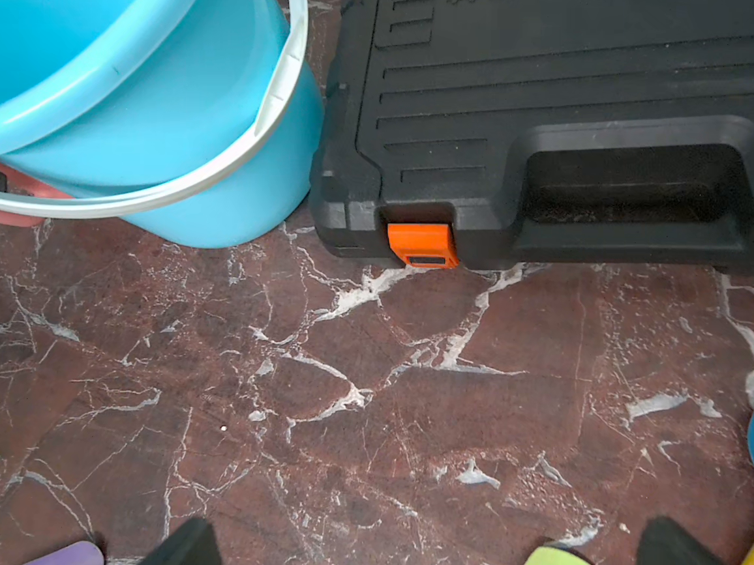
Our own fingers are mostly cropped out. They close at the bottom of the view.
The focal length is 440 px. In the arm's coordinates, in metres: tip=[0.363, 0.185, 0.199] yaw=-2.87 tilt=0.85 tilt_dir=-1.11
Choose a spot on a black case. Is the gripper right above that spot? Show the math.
Black case: pixel (679, 75)
Spot straight below the gripper: (490, 498)
Gap right in the picture ≈ 0.114 m
Gap up in the picture ≈ 0.197 m
Picture right, in the arm's axes = (cos(yaw), sin(yaw)) = (cos(-2.87), sin(-2.87)) = (-0.963, -0.268)
Picture up, in the arm's axes = (-sin(yaw), cos(yaw)) = (0.268, -0.963)
Move = gap right × picture right + gap up × picture up = 0.114 × (-0.963, -0.268) + 0.197 × (0.268, -0.963) = (-0.057, -0.220) m
New position = tip + move = (0.363, 0.185) + (-0.057, -0.220) = (0.306, -0.035) m
Length of the move = √((-0.057)² + (-0.220)²) = 0.227 m
Lined up (within 0.02 m)? 0.227 ≥ 0.02, so no
